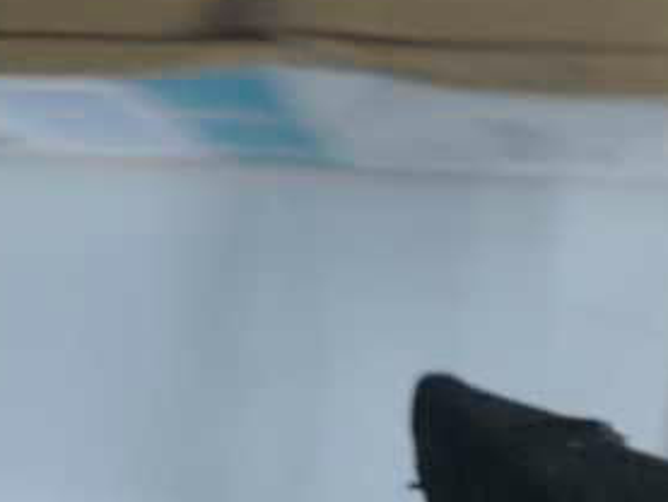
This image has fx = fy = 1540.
- distance the surface at [39, 18] to the surface at [283, 416]: 0.097m
- the surface at [358, 486] ↔ the surface at [611, 240] distance: 0.062m
- dist the surface at [131, 404] to the surface at [133, 298]: 0.020m
- distance camera to the surface at [131, 404]: 0.281m
